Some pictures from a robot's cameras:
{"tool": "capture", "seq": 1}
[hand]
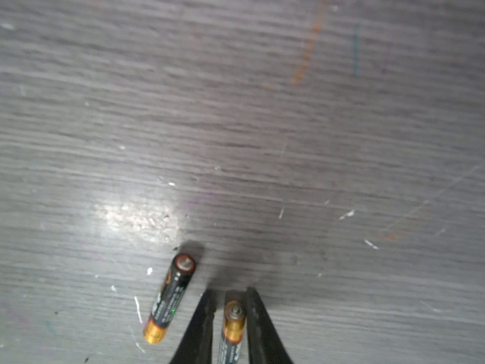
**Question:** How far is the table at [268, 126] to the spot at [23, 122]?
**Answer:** 8.4 cm.

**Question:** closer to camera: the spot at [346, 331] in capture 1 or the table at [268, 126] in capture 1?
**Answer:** The table at [268, 126] in capture 1.

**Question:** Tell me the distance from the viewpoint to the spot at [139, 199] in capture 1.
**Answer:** 7.7 cm.

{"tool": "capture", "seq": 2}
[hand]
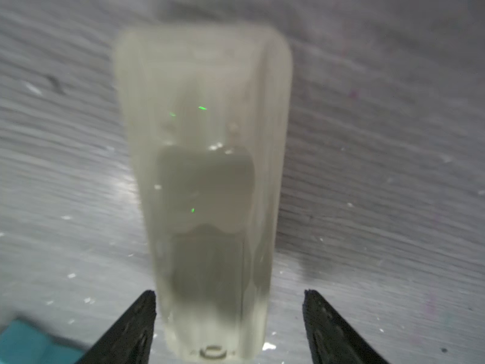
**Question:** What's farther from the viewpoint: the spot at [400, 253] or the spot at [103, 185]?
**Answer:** The spot at [400, 253].

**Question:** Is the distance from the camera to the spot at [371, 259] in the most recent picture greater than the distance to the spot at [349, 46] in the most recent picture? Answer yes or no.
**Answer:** Yes.

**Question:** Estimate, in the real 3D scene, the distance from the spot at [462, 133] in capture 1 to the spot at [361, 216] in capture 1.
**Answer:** 4.0 cm.

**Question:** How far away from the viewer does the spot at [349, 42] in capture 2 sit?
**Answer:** 6.8 cm.

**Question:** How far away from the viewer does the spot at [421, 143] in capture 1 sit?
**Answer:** 7.4 cm.

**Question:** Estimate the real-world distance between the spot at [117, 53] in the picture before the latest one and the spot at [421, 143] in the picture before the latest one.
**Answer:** 10.3 cm.

